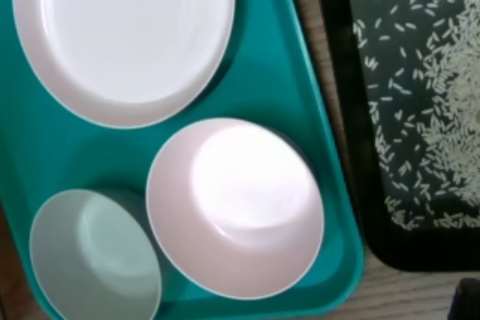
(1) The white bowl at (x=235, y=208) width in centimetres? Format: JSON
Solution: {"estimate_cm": 12.1}
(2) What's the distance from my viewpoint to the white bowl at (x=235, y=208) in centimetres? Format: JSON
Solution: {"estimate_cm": 35.1}
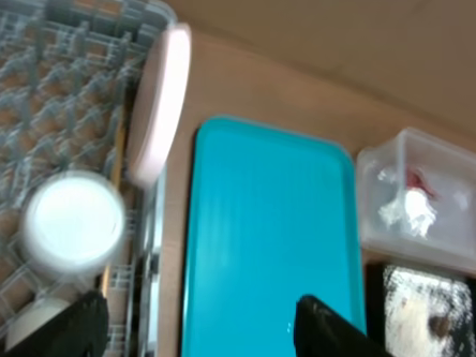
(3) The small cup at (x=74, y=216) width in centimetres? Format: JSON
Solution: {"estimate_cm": 10.0}
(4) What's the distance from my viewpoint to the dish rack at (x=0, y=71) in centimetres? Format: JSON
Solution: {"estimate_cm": 45.0}
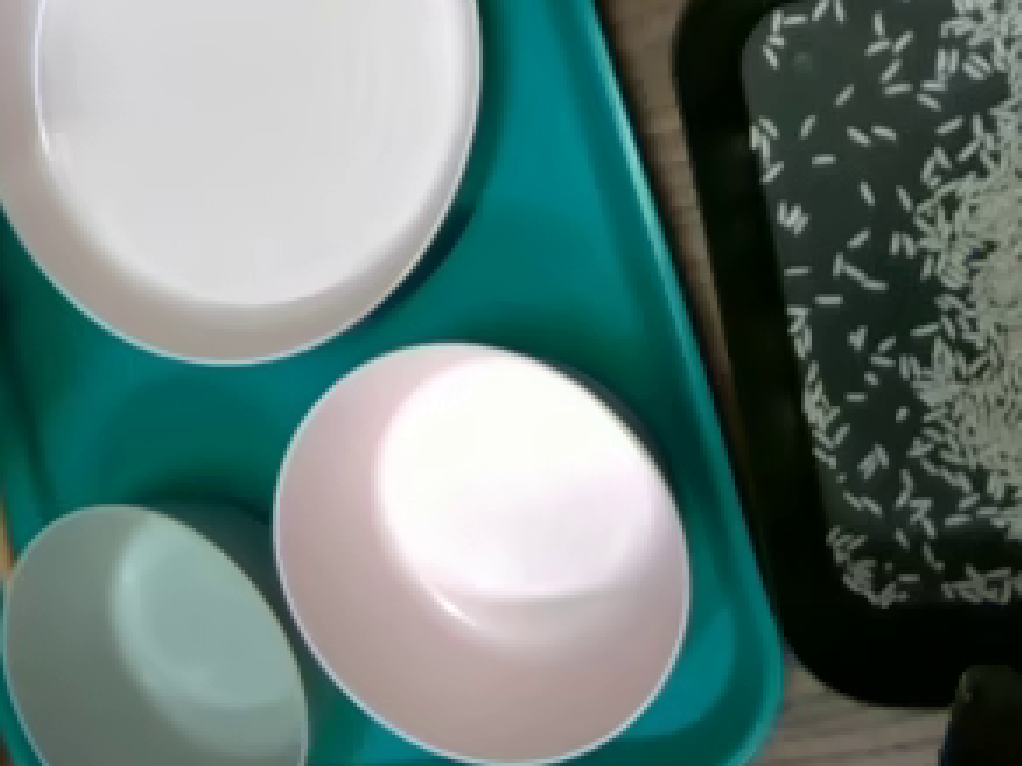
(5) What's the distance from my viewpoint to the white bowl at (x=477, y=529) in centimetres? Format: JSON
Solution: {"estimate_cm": 35.2}
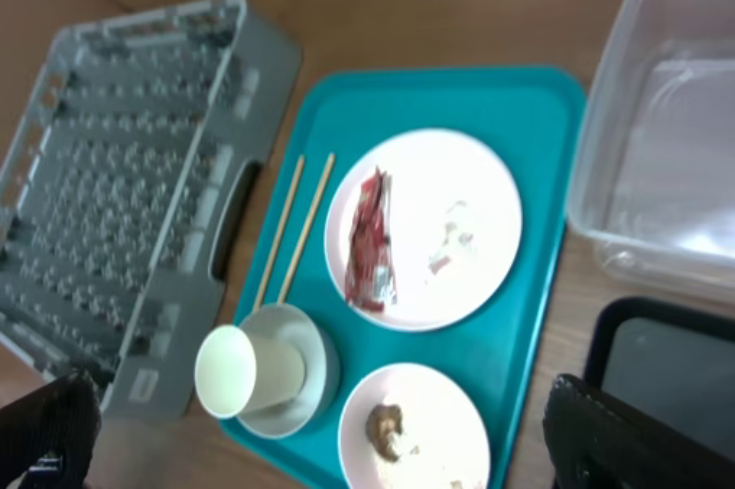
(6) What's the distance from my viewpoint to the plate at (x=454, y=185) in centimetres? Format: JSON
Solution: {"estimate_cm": 42.8}
